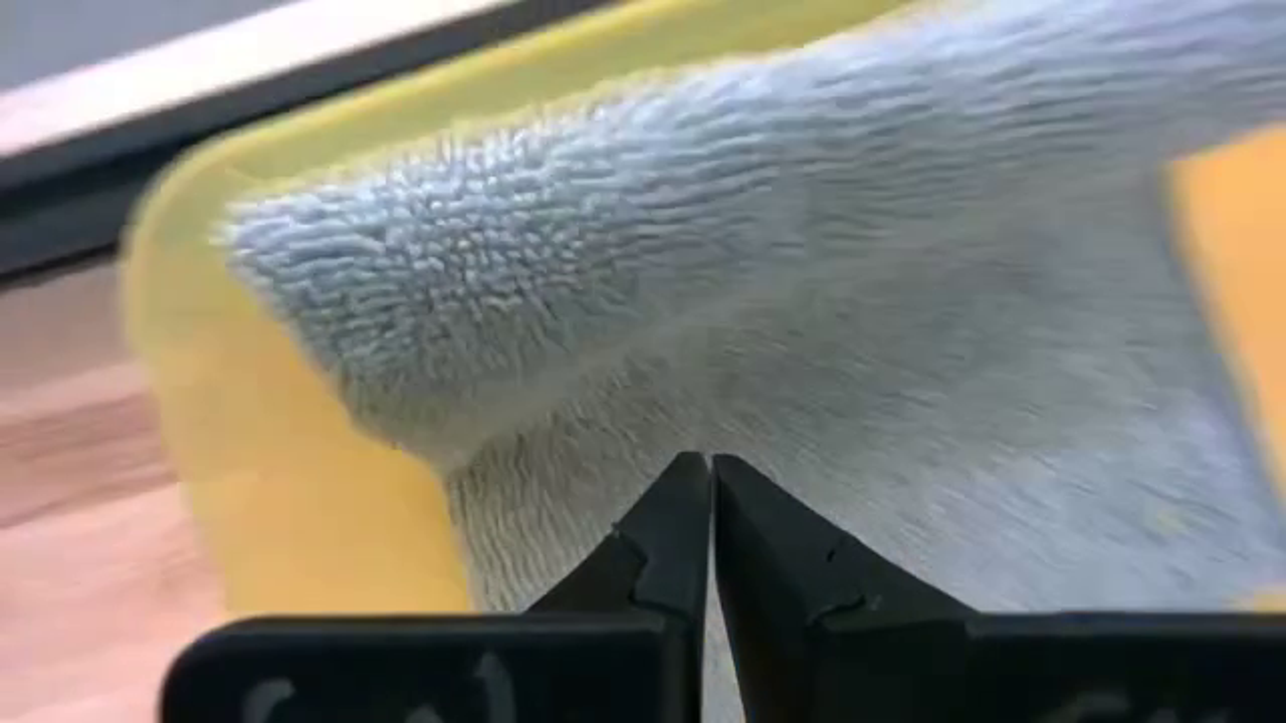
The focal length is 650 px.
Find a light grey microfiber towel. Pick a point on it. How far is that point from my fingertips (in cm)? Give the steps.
Where the fingertips would meet: pixel (709, 481), depth ≈ 11.0 cm
Light grey microfiber towel: pixel (806, 262), depth ≈ 11.4 cm
Forward = object depth − fingertip depth = 11.4 − 11.0 = 0.4 cm
Right of the fingertips ≈ 1.7 cm
Down from the fingertips ≈ -3.8 cm
Distance = √(forward² + right² + down²) = √(0.4² + 1.7² + (-3.8)²) = 4.2 cm
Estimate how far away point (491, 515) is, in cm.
13.9
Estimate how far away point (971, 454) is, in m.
0.136
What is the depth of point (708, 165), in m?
0.100
